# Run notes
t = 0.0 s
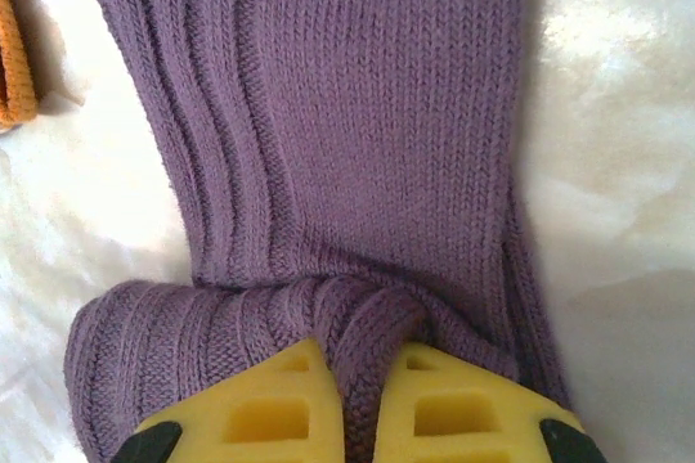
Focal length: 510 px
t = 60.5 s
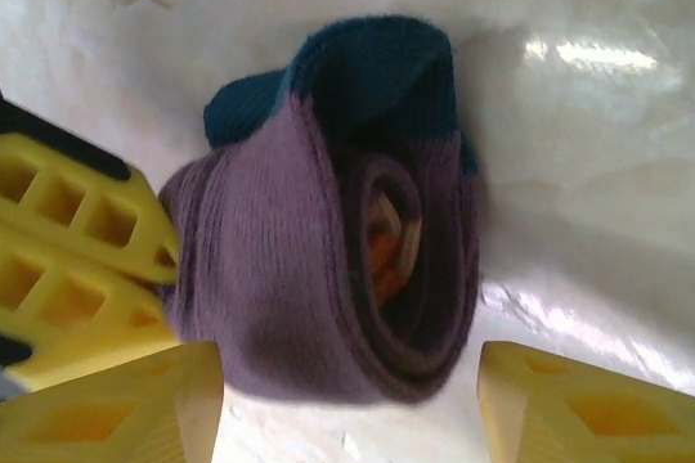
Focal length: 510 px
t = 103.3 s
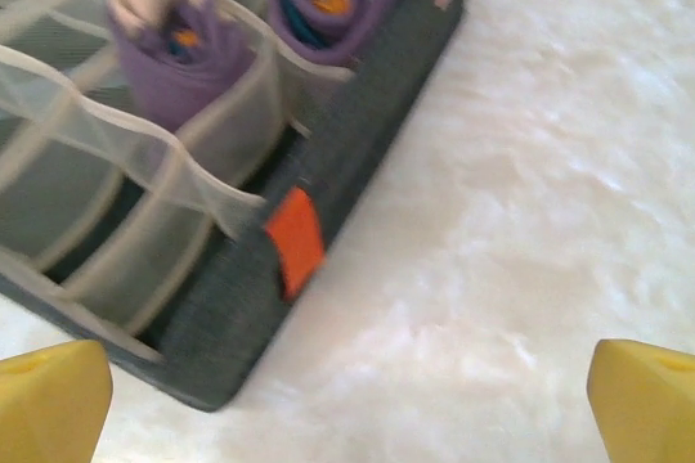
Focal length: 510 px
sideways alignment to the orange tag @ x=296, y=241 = 20 millimetres to the left
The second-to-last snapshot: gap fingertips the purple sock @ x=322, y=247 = 25 millimetres
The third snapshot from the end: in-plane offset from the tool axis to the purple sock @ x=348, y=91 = 1 millimetre to the left and 48 millimetres up
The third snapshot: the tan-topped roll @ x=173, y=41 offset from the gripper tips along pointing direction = 170 millimetres
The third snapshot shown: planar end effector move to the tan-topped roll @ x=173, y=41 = 81 millimetres to the left and 26 millimetres up
